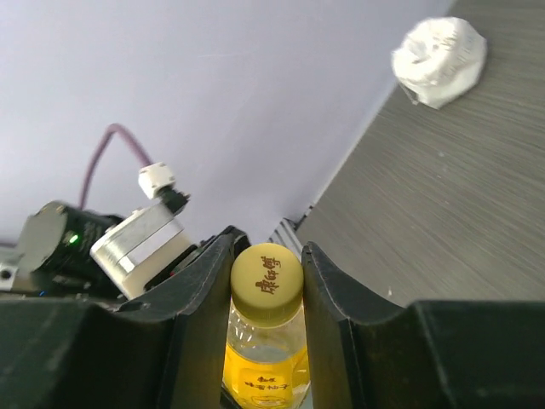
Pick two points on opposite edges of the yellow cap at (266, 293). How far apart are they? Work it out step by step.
True size: about 3.1 cm
Endpoints: (266, 243), (266, 326)
Size in the image = 326 - 243 = 83 px
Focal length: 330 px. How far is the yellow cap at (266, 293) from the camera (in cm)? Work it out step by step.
Depth = focal length * true size / size in the image = 330 * 3.1 / 83 = 12.3 cm
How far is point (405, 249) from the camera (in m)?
0.60
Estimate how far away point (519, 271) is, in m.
0.45
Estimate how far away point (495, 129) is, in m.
0.54
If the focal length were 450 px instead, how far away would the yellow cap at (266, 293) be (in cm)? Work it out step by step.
Depth = focal length * true size / size in the image = 450 * 3.1 / 83 = 16.8 cm
